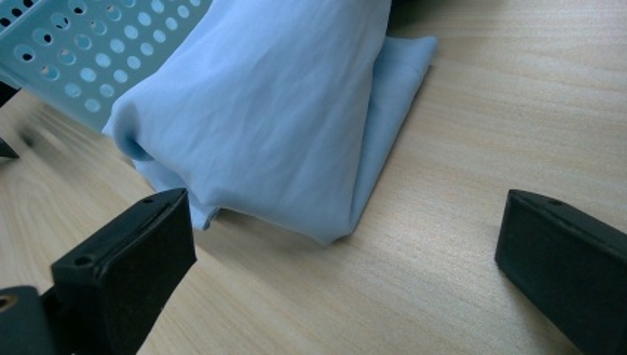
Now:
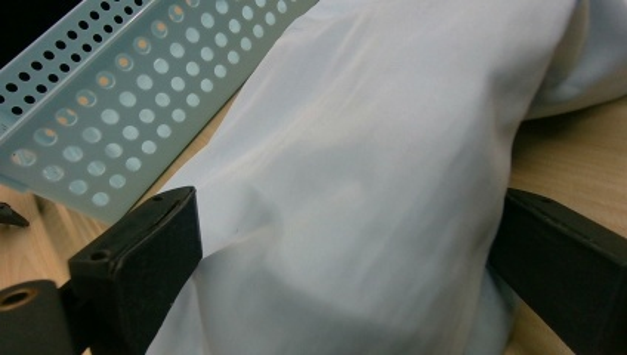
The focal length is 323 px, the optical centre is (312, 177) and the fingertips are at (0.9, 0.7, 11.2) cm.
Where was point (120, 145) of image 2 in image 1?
[108, 57]
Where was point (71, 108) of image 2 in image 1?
[65, 13]
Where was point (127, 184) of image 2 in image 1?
[116, 94]
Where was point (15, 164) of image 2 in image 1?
[16, 58]
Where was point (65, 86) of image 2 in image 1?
out of view
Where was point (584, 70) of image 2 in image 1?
out of view
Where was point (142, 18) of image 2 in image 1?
out of view
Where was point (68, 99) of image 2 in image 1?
[62, 3]
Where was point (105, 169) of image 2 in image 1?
[96, 77]
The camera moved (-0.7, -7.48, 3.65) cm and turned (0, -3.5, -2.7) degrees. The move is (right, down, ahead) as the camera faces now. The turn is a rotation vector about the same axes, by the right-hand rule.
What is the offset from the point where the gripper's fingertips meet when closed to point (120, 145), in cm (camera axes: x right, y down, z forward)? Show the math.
Same point in image 1: (108, 57)
Lens distortion: small
Corrected for the turn = (108, 57) rotated by (0, 3.5, 2.7) degrees = (140, 52)
Shift in y = 52 - 145 = -93 px
Pixels from centre = 52 - 177 = -125 px
Depth = (focal length * move down - pixels from centre * move ahead) / shift = (323 * (-7.48) - (-125) * 3.65) / (-93) = (-2416.04 - (-456.25)) / (-93) = -1959.79 / (-93) = 21.1 cm
Right of the camera ~ -12.7 cm
Down from the camera ~ -2.1 cm
From the fingertips = (right, down, depth) - fingertips = (-12.7, -2.1, 21.1) - (0.9, 0.7, 11.2) = (-13.6, -2.8, 9.9) cm
Would the fingertips close on that exact spot? no
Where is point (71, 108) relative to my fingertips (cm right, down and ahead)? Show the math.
Same point in image 1: (65, 13)
Lens distortion: small
Corrected for the turn = (65, 13) rotated by (0, 3.5, 2.7) degrees = (102, 9)
Shift in y = 9 - 108 = -99 px
Pixels from centre = 9 - 177 = -168 px
Depth = (focal length * move down - pixels from centre * move ahead) / shift = (323 * (-7.48) - (-168) * 3.65) / (-99) = (-2416.04 - (-613.2)) / (-99) = -1802.84 / (-99) = 18.2 cm
Right of the camera = (x - centre x) * depth / focal length = (71 - 312) * 18.2 / 323 = -13.6 cm
Down from the camera = (y - centre y) * depth / focal length = (108 - 177) * 18.2 / 323 = -3.9 cm
From the fingertips = (right, down, depth) - fingertips = (-13.6, -3.9, 18.2) - (0.9, 0.7, 11.2) = (-14.5, -4.6, 7.0) cm
Would the fingertips close on that exact spot? no
